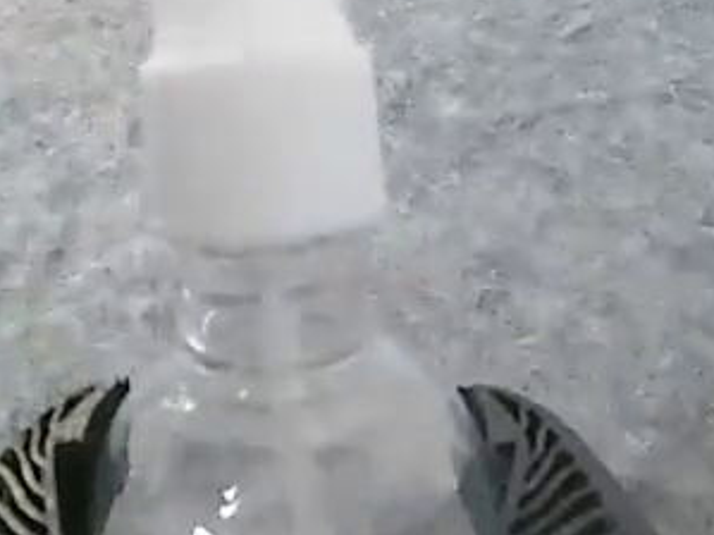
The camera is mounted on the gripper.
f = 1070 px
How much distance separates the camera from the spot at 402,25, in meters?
0.284 m.
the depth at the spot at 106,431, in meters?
0.122 m.
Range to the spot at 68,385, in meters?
0.227 m.
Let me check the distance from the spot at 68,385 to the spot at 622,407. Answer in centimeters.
11.4 cm.
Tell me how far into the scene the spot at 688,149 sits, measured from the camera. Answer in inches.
10.1 in.
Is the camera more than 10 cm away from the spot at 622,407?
Yes.
